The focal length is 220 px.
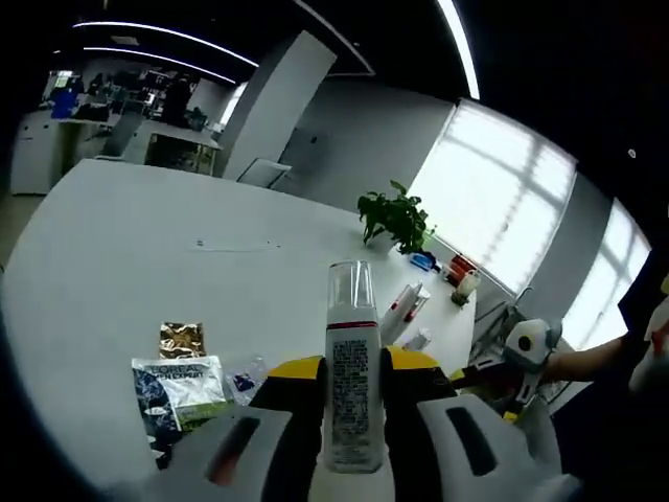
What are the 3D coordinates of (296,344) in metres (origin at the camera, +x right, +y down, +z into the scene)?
(-0.069, 0.151, 0.329)

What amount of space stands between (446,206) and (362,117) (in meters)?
1.769

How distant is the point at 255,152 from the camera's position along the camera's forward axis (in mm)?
2543

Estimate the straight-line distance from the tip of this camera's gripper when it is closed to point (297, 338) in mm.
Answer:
248

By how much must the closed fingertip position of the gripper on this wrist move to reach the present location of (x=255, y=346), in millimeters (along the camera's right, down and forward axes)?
(-119, 89, 159)

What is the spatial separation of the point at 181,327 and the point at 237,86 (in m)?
5.679

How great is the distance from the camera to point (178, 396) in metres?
0.150

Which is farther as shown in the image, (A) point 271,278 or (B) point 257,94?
(B) point 257,94

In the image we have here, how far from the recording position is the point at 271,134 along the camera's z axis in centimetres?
253.2

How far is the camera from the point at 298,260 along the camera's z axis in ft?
1.938

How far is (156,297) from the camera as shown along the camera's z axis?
0.241 metres

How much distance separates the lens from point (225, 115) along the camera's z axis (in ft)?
12.560

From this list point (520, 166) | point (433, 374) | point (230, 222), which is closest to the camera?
point (433, 374)

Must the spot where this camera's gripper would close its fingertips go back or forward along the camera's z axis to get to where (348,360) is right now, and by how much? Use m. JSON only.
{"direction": "back", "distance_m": 0.028}

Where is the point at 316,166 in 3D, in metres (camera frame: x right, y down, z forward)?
(-0.354, -1.280, 3.202)

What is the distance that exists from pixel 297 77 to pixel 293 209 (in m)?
2.397

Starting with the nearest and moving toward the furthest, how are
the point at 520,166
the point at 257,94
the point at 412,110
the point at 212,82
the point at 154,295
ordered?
the point at 154,295, the point at 520,166, the point at 257,94, the point at 412,110, the point at 212,82

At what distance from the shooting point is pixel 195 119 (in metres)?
2.548

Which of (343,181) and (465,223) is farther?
(343,181)

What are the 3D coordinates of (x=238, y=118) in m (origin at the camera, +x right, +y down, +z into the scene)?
(-1.292, -1.695, 2.260)

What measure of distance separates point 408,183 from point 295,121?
1.748 m

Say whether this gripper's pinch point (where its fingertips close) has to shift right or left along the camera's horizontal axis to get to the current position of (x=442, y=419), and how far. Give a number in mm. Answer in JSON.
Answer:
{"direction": "right", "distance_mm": 35}

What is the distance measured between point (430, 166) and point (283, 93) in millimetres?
2076

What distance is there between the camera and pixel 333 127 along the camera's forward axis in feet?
9.985

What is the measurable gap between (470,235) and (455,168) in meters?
0.812

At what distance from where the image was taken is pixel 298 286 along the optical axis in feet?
1.587

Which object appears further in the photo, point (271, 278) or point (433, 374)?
point (271, 278)
